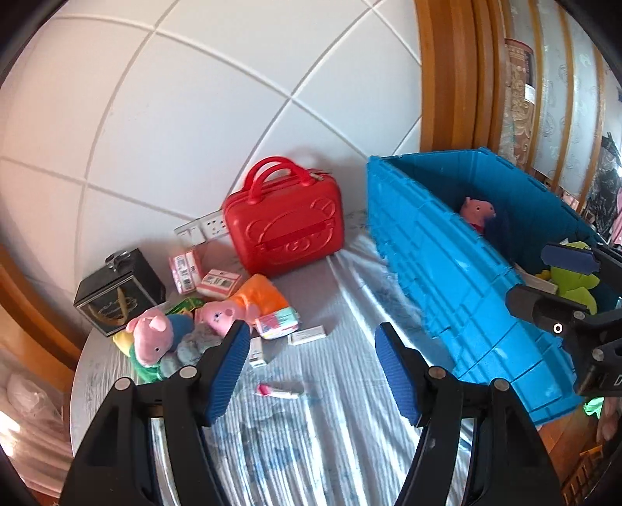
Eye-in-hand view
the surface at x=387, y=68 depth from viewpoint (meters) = 0.529
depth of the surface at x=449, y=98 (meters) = 0.547
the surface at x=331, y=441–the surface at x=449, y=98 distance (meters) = 0.986
